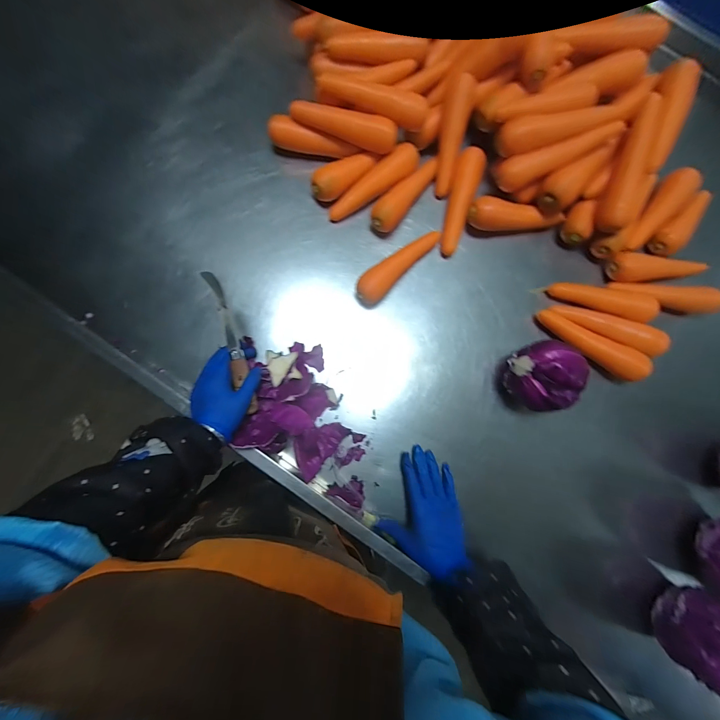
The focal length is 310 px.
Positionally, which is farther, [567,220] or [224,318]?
[567,220]

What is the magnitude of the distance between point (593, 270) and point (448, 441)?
0.421m

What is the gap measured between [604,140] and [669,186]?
0.646ft

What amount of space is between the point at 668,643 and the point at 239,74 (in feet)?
3.918

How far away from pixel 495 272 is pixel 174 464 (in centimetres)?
58.0

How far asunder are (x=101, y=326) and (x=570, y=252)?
85.0 cm

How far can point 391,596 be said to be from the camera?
0.826 ft

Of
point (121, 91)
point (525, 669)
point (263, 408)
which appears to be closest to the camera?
point (525, 669)

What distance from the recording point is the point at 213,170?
55.3 cm

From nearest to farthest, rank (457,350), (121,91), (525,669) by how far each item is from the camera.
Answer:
(525,669) < (457,350) < (121,91)

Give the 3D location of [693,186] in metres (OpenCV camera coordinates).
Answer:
(0.612, -0.319, 0.573)

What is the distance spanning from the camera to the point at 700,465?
21.19 inches

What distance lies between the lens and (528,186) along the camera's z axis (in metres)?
0.541

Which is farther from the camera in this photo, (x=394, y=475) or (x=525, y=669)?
(x=394, y=475)

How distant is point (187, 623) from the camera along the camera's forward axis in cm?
18.2

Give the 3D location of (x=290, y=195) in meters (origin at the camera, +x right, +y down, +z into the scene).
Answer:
(-0.127, -0.298, 0.565)

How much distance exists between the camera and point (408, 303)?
1.806ft

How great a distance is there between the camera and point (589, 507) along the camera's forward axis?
567 mm

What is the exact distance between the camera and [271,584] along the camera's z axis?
0.211 meters

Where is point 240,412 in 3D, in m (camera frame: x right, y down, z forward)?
(-0.166, 0.073, 0.434)

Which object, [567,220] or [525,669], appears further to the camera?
[567,220]

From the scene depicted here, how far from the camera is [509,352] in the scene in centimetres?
54.3

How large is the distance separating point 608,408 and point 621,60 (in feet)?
1.937
